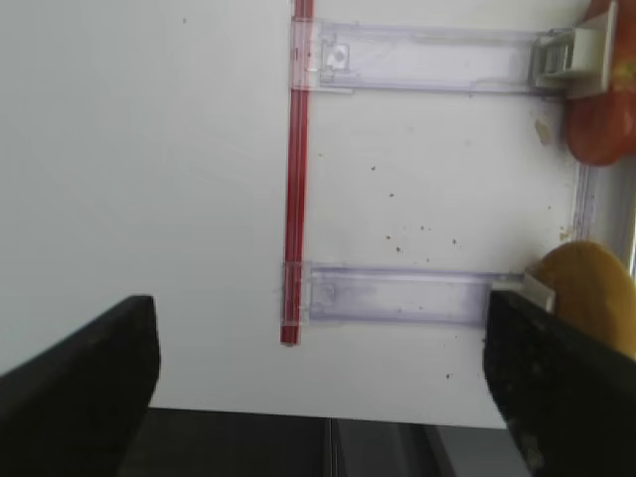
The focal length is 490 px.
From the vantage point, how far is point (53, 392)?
0.074 meters

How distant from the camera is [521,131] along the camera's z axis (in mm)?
279

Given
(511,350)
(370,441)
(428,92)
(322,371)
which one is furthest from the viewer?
(370,441)

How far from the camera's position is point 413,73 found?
27.5 cm

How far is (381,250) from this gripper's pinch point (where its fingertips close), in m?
0.174

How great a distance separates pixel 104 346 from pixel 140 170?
8.43 inches

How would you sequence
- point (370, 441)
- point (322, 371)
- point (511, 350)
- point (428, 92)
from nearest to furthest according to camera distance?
point (511, 350) < point (428, 92) < point (322, 371) < point (370, 441)

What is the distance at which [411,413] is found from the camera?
1.003ft

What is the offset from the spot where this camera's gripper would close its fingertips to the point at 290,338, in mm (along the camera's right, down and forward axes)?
(-19, 48, 179)

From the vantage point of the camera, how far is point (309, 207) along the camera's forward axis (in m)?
0.288

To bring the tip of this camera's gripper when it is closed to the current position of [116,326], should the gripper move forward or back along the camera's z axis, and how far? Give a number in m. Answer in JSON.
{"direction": "back", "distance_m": 0.024}

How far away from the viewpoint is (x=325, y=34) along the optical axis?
272mm

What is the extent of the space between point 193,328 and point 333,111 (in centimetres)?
15.6

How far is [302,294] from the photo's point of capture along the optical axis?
29.6cm

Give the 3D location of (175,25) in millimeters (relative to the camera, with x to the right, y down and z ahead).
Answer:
(-80, -106, 274)

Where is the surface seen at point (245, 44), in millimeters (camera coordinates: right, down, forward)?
(-41, -96, 274)

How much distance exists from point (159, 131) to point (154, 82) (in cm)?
2.7

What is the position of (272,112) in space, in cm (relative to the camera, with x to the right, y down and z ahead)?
(-2.7, -5.9, 28.0)

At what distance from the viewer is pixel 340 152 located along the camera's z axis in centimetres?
28.3

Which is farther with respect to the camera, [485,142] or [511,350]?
[485,142]

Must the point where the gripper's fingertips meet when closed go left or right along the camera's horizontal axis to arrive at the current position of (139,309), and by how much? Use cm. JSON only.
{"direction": "left", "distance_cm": 4.0}

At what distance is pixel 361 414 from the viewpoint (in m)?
0.306

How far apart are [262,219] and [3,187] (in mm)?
154

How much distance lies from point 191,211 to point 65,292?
9.4cm

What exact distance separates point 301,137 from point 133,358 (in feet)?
0.670

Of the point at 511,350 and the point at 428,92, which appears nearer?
the point at 511,350
